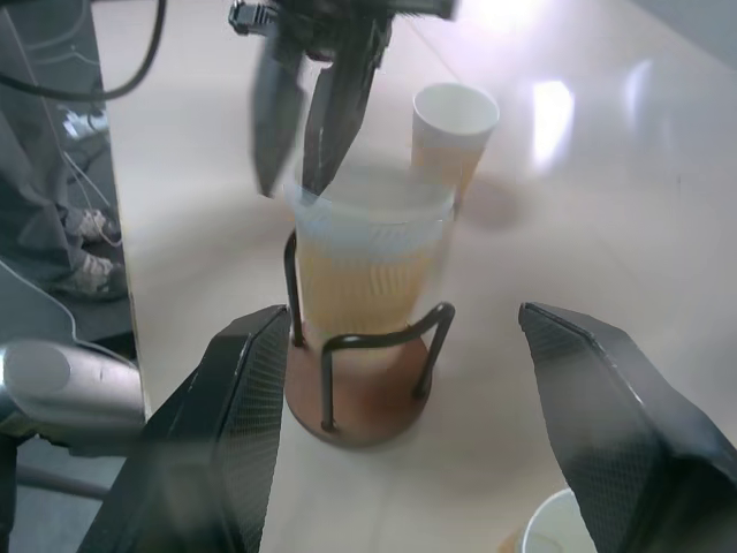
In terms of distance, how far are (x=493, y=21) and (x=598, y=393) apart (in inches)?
27.89

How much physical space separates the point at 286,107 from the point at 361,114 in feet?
0.101

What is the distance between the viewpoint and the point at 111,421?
0.489m

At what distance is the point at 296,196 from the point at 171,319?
0.621 ft

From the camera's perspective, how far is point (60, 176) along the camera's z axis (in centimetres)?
102.0

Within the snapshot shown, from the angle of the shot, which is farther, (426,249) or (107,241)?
(107,241)

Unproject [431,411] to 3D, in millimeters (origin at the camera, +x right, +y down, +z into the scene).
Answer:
(44, 88, 294)

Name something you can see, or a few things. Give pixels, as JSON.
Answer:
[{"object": "wire cup holder", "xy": [363, 399]}]

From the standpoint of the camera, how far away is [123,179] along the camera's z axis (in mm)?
399

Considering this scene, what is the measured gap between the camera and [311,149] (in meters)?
0.179

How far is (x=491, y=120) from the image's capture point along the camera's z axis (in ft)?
1.198

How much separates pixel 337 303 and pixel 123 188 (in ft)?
0.918

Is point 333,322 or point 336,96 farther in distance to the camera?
point 333,322

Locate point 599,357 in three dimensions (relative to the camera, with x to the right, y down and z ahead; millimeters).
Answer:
(38, 13, 72)

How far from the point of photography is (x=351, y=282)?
0.201 metres

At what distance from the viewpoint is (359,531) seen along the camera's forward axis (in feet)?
0.827

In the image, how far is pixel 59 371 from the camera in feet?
1.396
